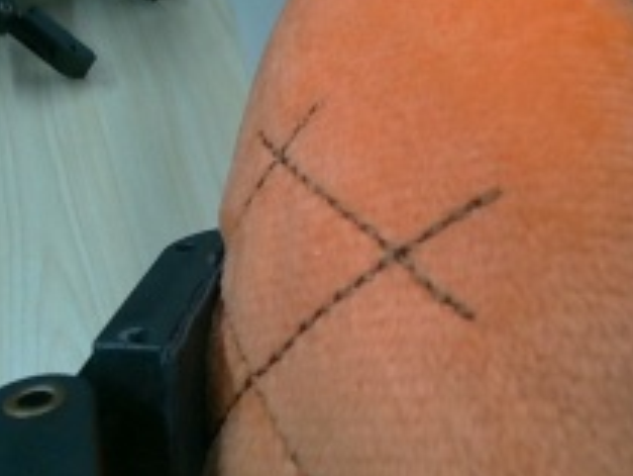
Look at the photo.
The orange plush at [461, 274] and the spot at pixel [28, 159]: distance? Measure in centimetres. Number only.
31.8
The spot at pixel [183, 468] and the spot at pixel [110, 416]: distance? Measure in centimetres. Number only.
1.0
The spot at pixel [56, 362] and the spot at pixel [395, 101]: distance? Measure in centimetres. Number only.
22.9
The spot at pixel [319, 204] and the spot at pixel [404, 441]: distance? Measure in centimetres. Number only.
2.5
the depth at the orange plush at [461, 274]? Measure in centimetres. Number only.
6.0
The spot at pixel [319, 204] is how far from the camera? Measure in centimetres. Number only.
6.9
